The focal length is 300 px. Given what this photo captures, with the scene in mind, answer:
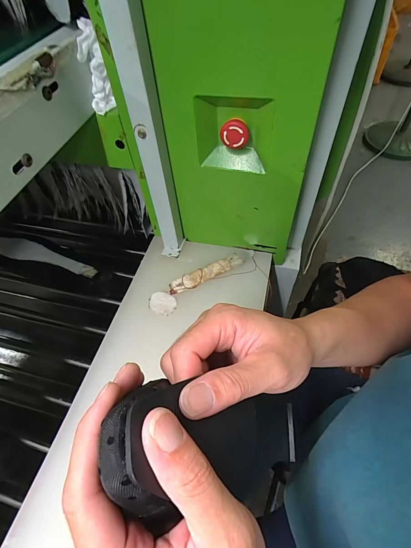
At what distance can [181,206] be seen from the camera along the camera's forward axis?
52.4 centimetres

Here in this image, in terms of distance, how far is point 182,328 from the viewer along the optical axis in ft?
1.571

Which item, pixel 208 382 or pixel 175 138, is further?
pixel 175 138

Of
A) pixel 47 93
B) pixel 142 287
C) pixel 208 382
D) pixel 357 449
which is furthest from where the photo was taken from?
pixel 142 287

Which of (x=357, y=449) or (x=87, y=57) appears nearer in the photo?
(x=357, y=449)

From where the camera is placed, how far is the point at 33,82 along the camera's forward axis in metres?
0.303

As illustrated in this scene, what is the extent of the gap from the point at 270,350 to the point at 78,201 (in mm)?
506

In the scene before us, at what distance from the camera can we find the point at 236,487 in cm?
38.3

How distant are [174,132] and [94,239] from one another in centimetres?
32.8

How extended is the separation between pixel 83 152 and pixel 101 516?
482mm

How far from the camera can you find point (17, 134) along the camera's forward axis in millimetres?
301

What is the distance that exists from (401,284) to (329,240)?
1220 mm

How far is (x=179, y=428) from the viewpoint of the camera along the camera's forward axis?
150mm

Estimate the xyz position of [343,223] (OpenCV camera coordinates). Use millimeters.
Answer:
(734, -268, 1580)

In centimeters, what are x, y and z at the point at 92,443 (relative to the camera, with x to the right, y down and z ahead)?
(-5.7, 8.6, 15.0)

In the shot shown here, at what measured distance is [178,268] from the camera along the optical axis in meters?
0.546

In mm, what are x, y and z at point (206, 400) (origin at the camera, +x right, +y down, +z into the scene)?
(1, 76, 177)

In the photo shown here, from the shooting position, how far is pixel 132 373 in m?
0.188

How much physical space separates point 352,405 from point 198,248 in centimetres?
36.2

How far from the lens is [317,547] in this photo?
1.043 feet

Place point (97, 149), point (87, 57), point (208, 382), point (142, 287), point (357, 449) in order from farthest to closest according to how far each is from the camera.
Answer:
point (142, 287), point (97, 149), point (87, 57), point (357, 449), point (208, 382)

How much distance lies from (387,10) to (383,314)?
13.45 inches

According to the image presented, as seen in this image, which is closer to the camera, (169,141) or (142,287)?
(169,141)
